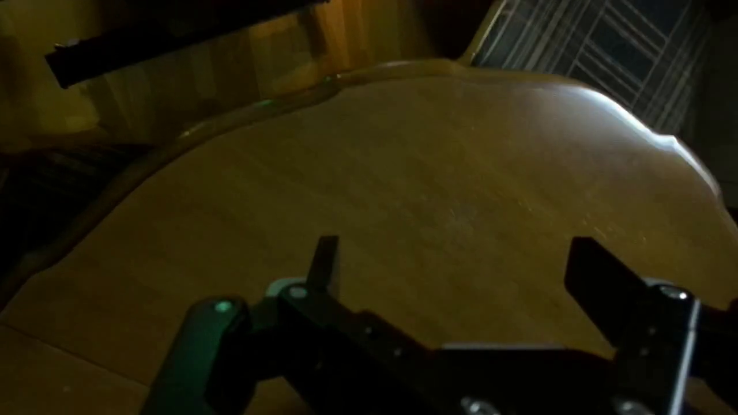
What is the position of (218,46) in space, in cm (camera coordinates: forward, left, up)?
(94.2, 34.2, 36.2)

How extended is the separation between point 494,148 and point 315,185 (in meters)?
0.196

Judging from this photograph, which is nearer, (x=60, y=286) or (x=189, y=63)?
(x=60, y=286)

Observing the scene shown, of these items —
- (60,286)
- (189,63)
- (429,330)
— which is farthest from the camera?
(189,63)

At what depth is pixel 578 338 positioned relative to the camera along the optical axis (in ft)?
1.712

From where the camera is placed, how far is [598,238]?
0.506 metres

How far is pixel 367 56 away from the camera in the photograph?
1020 millimetres

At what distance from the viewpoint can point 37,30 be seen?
0.870 m

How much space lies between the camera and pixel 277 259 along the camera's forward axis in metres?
0.421

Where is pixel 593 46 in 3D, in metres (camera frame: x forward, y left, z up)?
(0.727, -0.380, 0.279)

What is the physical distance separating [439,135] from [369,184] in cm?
8.8

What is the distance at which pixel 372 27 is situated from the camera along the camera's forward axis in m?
1.010

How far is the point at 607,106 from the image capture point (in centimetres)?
48.1

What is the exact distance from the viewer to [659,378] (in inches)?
3.04

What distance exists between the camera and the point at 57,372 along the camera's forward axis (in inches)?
15.47

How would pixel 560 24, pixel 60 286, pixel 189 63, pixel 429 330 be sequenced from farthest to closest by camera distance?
pixel 189 63 > pixel 560 24 > pixel 429 330 > pixel 60 286

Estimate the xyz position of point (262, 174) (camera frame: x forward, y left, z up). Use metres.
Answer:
(0.402, 0.104, 0.033)

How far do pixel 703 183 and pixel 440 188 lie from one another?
1.163 ft

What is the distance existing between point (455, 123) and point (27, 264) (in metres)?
0.418

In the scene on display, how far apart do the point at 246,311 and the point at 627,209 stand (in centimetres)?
52.6

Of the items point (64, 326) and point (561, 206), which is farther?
point (561, 206)

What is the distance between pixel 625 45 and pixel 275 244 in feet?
2.324

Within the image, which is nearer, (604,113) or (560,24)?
(604,113)
